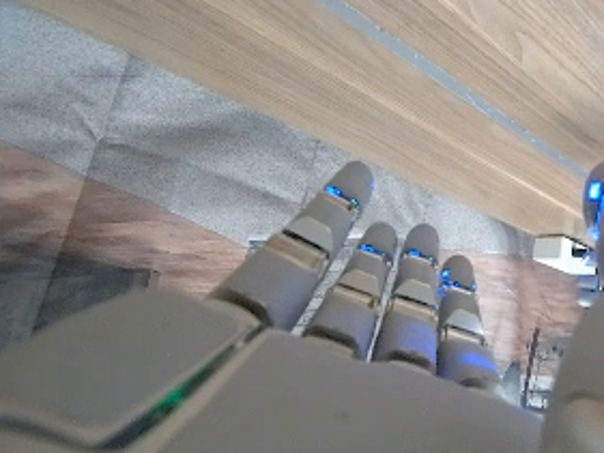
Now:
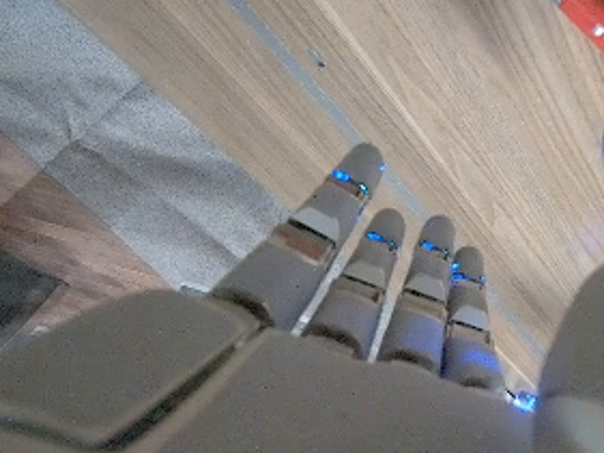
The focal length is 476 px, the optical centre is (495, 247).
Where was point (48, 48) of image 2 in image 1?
[34, 56]
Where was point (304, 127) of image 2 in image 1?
[305, 35]
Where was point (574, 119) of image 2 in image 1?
out of view
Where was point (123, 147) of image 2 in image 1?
[144, 130]
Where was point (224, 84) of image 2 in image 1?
[212, 21]
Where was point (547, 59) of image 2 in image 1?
out of view
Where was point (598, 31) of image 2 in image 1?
out of view
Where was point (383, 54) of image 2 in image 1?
out of view
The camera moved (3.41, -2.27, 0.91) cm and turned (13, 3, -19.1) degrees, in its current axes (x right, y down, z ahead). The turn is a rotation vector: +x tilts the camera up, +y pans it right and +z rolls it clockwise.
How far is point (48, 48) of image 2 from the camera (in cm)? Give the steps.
Match in image 1: (34, 56)
Lens distortion: small, but non-square pixels can throw off triangulation
Depth ≈ 44.5 cm
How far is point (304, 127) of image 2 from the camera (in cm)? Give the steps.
Match in image 1: (305, 35)
Lens distortion: small, but non-square pixels can throw off triangulation
Depth ≈ 42.0 cm
